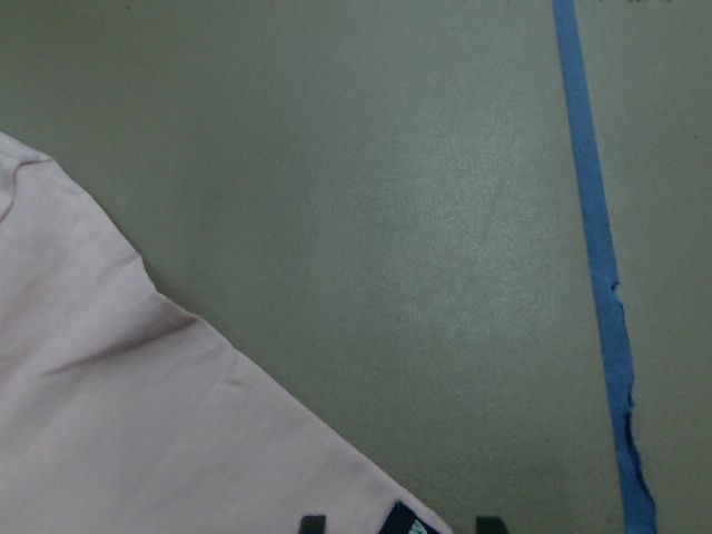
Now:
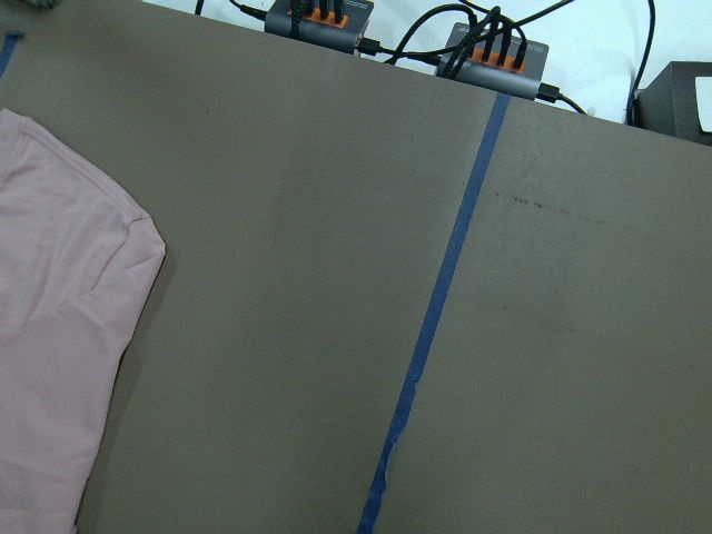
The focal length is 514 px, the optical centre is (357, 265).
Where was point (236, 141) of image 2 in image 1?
[180, 35]
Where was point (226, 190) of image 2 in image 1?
[179, 99]
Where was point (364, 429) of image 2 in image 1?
[558, 408]
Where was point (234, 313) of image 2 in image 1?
[239, 273]
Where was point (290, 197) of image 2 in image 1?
[288, 82]
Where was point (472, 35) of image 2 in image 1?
out of view
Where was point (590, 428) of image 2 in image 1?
out of view
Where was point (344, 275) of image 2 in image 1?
[415, 164]
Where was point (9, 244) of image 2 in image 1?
out of view
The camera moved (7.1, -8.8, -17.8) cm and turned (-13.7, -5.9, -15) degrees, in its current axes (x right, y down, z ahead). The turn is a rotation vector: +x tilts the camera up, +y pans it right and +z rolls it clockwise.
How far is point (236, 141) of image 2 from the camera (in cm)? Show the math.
Match in image 1: (180, 35)
Lens distortion: small
With the camera's turn undone = (180, 35) rotated by (13.7, 5.9, 15) degrees = (304, -163)
Disparity in y = -163 - 141 = -304 px
Pixels from centre = -163 - 265 = -428 px
Depth = (focal length * move down - pixels from centre * move ahead) / disparity = (514 * (-8.8) - (-428) * (-17.8)) / (-304) = (-4523.2 - 7618.4) / (-304) = -12141.6 / (-304) = 39.9 cm
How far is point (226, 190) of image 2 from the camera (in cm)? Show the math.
Match in image 1: (179, 99)
Lens distortion: small
With the camera's turn undone = (179, 99) rotated by (13.7, 5.9, 15) degrees = (288, -83)
Disparity in y = -83 - 190 = -273 px
Pixels from centre = -83 - 265 = -348 px
Depth = (focal length * move down - pixels from centre * move ahead) / disparity = (514 * (-8.8) - (-348) * (-17.8)) / (-273) = (-4523.2 - 6194.4) / (-273) = -10717.6 / (-273) = 39.3 cm
